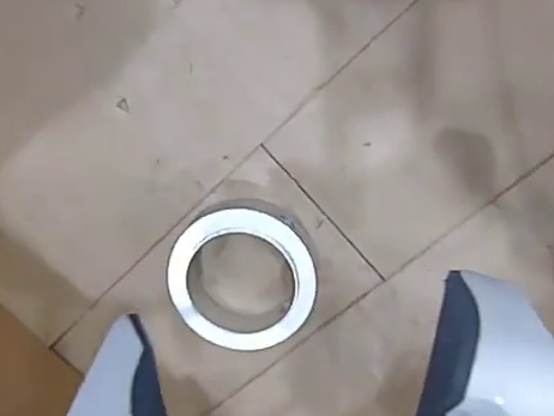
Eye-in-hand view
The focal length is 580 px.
1. Determine whether the metal flanged bushing near <239, 330> is narrower than 3.2 cm. Reply YES or NO.
NO
2. How far is the metal flanged bushing near <239, 330> from me, looking through this camera? Round it.
approx. 21 cm
